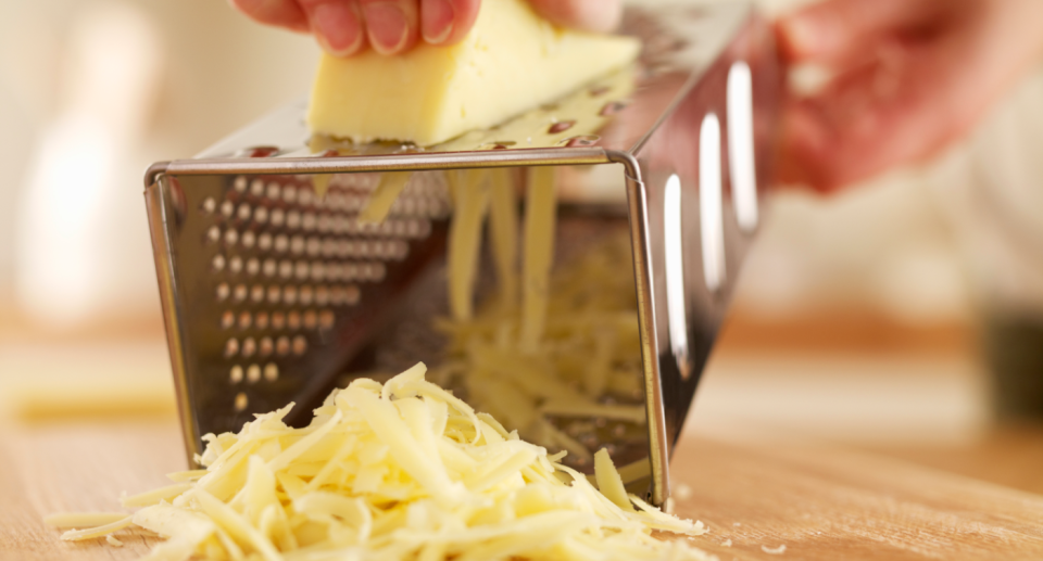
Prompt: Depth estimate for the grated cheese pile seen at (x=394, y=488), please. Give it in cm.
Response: Roughly 28.3 centimetres from the viewpoint.

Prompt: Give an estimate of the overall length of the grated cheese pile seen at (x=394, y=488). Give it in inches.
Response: It's about 5.1 inches long.

